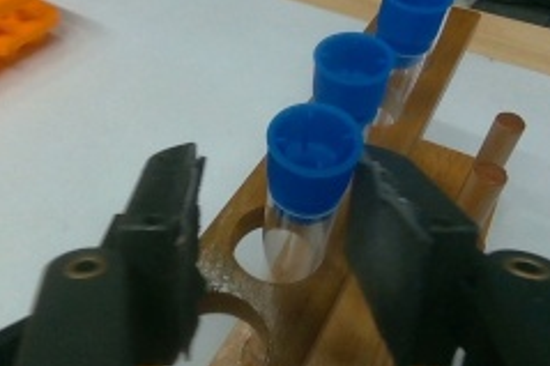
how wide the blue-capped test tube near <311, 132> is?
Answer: 1.2 centimetres
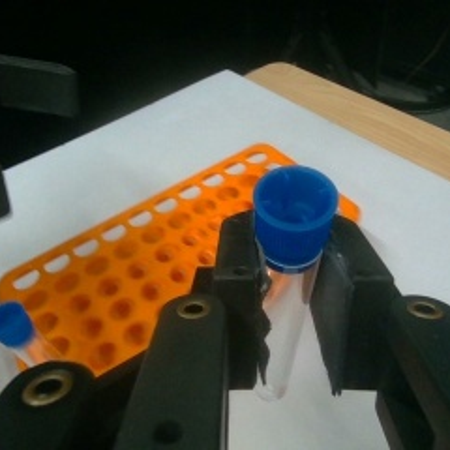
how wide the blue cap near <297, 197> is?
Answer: 1.2 centimetres
